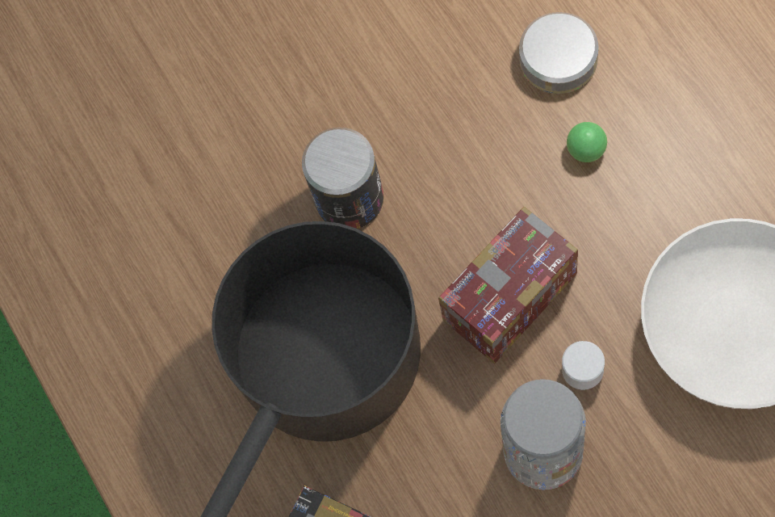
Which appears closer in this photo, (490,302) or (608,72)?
(490,302)

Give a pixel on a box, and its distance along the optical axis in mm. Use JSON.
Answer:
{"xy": [508, 284], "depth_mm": 1615}

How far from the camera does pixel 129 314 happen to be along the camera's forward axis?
1724mm

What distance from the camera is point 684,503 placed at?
160.2 centimetres

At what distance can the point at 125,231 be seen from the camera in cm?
175.7

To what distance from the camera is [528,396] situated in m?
1.507

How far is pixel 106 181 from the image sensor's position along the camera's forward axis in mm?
1779

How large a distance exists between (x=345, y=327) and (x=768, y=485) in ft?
1.491

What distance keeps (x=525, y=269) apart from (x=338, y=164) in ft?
0.707

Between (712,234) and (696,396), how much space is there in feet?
0.575

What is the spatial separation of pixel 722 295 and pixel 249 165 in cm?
52.4

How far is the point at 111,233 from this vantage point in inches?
69.18

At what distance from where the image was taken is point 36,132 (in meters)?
1.807

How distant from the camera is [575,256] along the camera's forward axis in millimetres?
1631

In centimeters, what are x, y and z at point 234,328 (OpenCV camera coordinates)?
(-15.8, 7.2, 167.3)

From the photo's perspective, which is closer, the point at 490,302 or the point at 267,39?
the point at 490,302

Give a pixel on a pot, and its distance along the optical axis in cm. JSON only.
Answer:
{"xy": [313, 339], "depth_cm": 169.1}

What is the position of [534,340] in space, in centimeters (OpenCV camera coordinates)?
(15.1, 8.4, 167.3)
